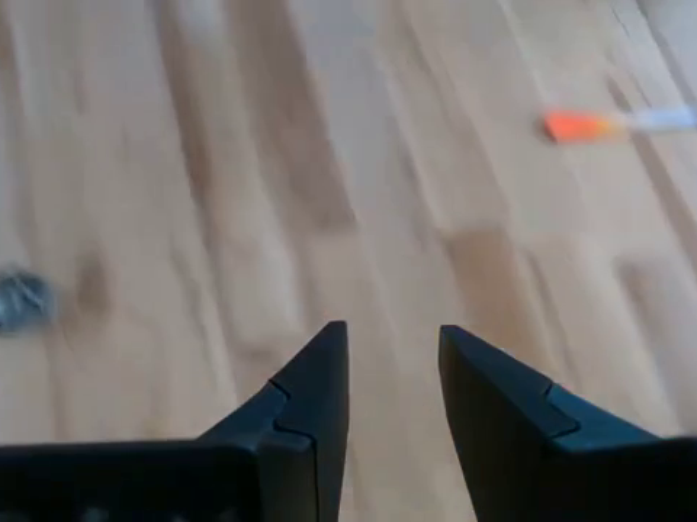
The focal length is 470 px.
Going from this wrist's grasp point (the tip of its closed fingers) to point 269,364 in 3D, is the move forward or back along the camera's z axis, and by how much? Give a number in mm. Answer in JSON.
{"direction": "forward", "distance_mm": 144}

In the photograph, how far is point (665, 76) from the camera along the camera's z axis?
11.40 inches

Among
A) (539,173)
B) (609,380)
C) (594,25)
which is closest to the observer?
(609,380)

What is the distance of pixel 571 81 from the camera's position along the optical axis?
0.949ft

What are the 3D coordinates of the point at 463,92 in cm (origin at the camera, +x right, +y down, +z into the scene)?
(7.2, -10.5, 28.9)

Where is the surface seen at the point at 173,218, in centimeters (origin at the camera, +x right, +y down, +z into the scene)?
(-10.0, -2.5, 27.2)

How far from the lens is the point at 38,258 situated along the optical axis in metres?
0.27

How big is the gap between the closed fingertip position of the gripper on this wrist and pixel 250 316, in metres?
0.17

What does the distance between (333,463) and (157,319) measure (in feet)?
0.69

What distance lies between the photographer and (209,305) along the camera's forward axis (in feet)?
0.86

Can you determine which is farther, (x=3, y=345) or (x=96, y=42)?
(x=96, y=42)

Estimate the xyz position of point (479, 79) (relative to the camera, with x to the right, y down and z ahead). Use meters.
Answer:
(0.082, -0.114, 0.290)

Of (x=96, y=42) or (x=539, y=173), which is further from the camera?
(x=96, y=42)

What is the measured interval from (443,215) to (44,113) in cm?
24.9

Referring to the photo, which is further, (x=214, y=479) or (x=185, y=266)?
(x=185, y=266)

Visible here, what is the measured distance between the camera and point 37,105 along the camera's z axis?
0.29 m

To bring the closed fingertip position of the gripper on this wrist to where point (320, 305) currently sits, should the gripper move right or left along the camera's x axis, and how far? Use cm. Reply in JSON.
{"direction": "left", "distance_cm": 2.9}

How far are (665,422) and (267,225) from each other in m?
0.24

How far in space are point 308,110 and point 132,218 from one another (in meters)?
0.12

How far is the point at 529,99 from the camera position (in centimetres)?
28.7

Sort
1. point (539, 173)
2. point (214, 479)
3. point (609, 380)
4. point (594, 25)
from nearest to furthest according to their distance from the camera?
point (214, 479)
point (609, 380)
point (539, 173)
point (594, 25)

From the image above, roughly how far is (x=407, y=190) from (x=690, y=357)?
0.596 feet

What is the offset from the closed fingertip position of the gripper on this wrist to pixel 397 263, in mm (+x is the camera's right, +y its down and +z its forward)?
(14, -18, 156)

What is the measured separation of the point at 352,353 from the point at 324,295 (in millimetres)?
35

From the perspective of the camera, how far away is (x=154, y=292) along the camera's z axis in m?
0.26

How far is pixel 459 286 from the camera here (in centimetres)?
26.1

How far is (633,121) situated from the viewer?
0.928 feet
